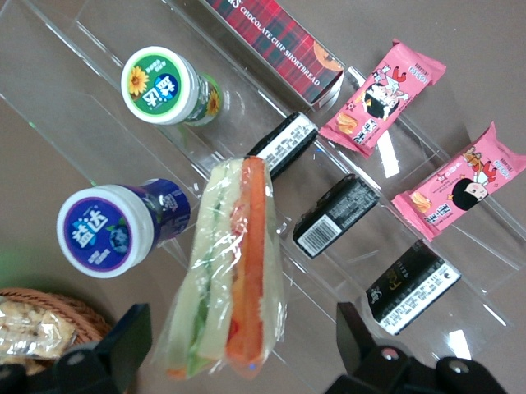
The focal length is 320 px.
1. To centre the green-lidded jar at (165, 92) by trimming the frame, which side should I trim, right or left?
right
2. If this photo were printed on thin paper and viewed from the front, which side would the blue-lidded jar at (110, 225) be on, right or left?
left
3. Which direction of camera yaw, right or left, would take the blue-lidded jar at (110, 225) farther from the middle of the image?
right
